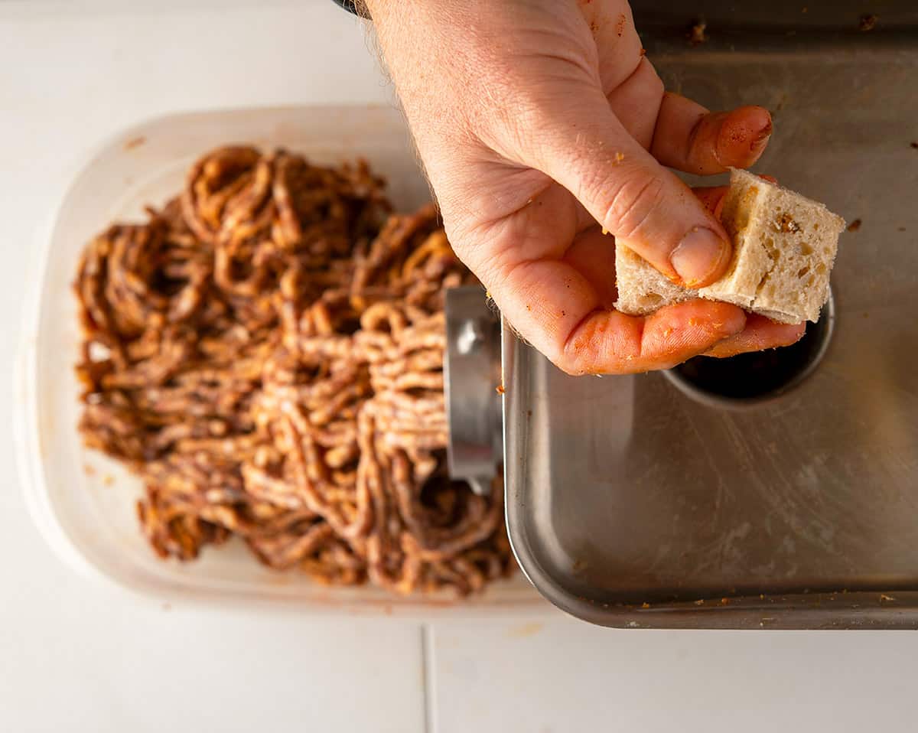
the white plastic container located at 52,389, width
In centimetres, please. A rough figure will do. 27 cm
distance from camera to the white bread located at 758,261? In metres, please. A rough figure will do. 0.38 m
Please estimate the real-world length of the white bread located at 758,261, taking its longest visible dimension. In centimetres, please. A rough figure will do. 8 cm
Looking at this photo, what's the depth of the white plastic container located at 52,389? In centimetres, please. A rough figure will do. 66 cm
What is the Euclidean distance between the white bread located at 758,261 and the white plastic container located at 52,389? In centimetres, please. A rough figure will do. 43 cm
